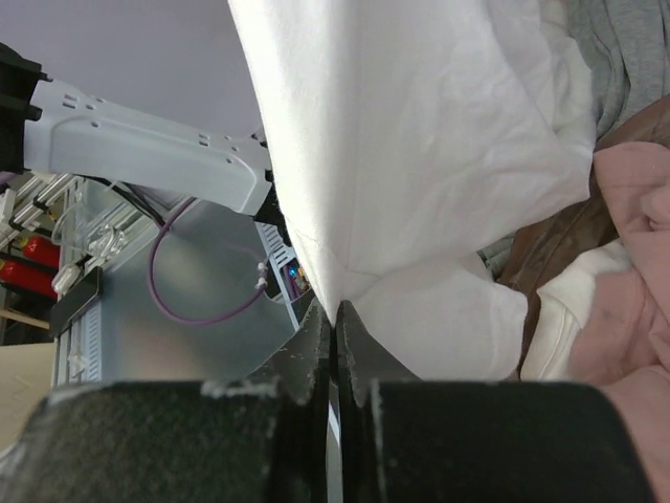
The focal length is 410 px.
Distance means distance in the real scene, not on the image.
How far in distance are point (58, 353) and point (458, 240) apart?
0.78 meters

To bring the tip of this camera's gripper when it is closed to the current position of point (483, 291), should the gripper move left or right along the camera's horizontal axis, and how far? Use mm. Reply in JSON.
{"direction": "right", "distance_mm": 75}

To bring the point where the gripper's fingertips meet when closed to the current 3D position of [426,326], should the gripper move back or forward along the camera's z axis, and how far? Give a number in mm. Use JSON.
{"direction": "forward", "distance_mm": 38}

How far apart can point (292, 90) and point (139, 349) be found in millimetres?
601

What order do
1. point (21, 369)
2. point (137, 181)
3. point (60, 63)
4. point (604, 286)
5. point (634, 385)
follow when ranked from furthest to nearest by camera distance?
point (21, 369)
point (60, 63)
point (137, 181)
point (604, 286)
point (634, 385)

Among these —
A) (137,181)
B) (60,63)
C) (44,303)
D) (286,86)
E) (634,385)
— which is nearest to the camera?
(286,86)

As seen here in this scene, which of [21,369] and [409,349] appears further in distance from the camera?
[21,369]

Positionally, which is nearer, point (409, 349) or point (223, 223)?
point (409, 349)

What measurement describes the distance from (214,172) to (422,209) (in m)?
0.24

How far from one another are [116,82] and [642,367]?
688 millimetres

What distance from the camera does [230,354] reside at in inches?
20.59

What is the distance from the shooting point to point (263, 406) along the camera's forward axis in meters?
0.03

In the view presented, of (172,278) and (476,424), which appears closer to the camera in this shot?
(476,424)

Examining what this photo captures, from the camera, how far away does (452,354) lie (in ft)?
0.64

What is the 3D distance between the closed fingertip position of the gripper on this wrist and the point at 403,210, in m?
0.06

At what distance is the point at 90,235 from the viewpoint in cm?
84.7

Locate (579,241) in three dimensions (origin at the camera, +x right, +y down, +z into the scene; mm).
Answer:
(169, -10, 287)

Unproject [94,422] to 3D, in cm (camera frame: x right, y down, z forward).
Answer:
(-1.9, 1.3, 3.2)

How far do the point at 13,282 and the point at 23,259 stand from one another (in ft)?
0.41

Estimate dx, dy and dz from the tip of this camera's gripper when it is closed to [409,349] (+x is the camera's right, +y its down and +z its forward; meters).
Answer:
(0.033, 0.022, 0.031)

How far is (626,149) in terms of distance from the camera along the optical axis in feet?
0.92

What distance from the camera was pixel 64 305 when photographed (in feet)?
2.51

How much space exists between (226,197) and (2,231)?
3.302 ft

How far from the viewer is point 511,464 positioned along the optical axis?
0.099 feet

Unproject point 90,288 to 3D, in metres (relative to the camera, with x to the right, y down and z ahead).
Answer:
(-0.453, 0.059, 0.740)

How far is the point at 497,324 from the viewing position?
212 mm

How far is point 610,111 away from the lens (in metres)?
0.34
